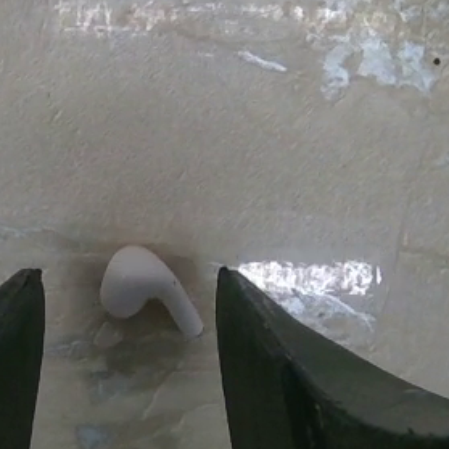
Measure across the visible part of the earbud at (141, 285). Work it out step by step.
Actual size: about 2.3 cm
Edges: (105, 275), (189, 299)
Apparent size = sqrt((189 - 105)^2 + (299 - 275)^2) = 87 px
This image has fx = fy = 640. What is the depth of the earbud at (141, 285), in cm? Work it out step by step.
Distance from the camera = focal length * actual size / apparent size = 640 * 2.3 / 87 = 16.9 cm
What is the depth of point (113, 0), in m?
0.157
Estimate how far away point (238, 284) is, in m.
0.130
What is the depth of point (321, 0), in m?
0.158
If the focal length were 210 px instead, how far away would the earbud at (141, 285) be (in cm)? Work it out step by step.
Distance from the camera = focal length * actual size / apparent size = 210 * 2.3 / 87 = 5.6 cm
